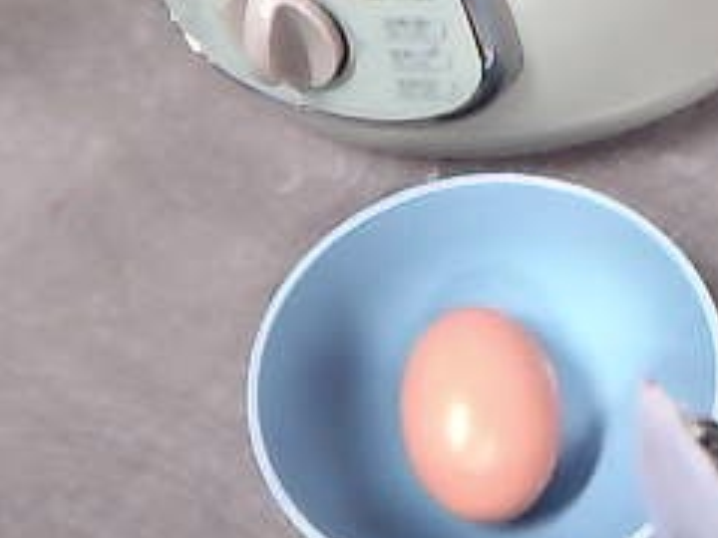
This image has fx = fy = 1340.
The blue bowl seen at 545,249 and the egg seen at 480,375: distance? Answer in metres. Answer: A straight line from the blue bowl seen at 545,249 to the egg seen at 480,375 would be 0.045m long.
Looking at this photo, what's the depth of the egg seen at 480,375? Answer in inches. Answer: From the viewpoint of this photo, the egg seen at 480,375 is 14.1in away.
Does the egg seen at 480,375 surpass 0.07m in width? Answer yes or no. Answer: No
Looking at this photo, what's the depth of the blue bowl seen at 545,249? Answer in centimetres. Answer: The z-distance from the camera to the blue bowl seen at 545,249 is 38.1cm.
